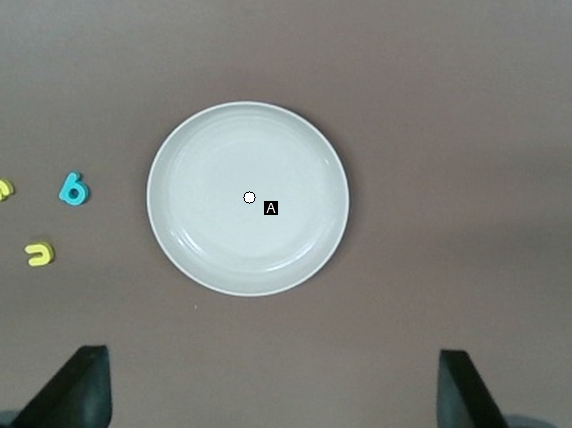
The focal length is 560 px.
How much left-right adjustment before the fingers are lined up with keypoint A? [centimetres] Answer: Left 5.3 cm
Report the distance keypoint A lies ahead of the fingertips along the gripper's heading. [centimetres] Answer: 40.5 cm
